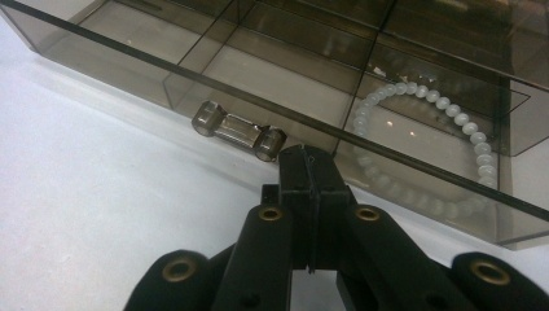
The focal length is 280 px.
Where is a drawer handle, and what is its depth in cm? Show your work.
Pixel: (238, 131)
Edge pixels: (197, 113), (280, 148)
Size in pixels = √((280 - 197)² + (148 - 113)²) = 90 px
Actual size ≈ 2.9 cm
Distance from the camera = focal length × actual size / size in pixels = 280 × 2.9 / 90 = 9.0 cm
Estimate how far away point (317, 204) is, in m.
0.069
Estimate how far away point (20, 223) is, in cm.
10.1
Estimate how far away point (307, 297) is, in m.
0.098
